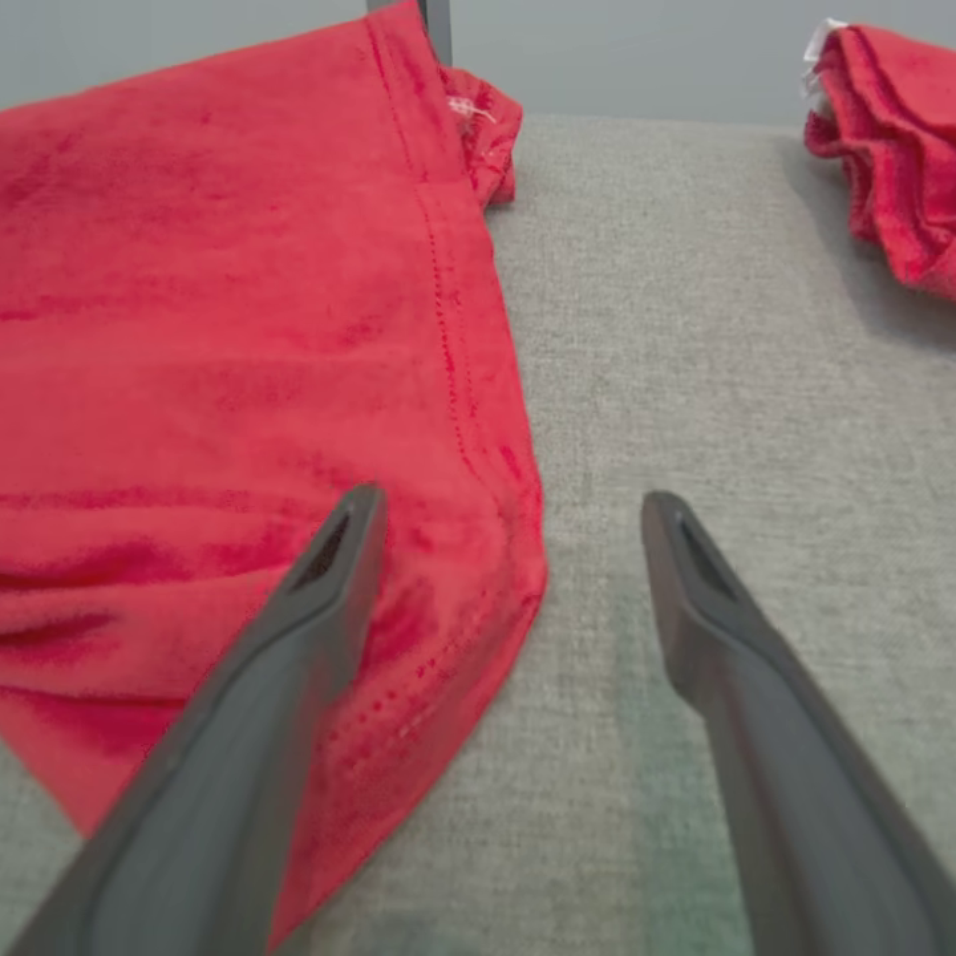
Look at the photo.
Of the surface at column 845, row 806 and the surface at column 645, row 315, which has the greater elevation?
The surface at column 845, row 806.
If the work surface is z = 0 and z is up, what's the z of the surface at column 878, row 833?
Approx. 3.9 cm.
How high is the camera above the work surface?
Approx. 10.3 cm.
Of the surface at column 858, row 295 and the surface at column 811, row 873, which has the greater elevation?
The surface at column 811, row 873.
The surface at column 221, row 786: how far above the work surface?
Approx. 3.9 cm.
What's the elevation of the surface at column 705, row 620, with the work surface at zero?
Approx. 2.9 cm.
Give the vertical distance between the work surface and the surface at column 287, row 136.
Approx. 2.8 cm.
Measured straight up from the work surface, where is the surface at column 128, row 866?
Approx. 4.3 cm.
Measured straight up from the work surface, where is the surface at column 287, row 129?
Approx. 2.9 cm.
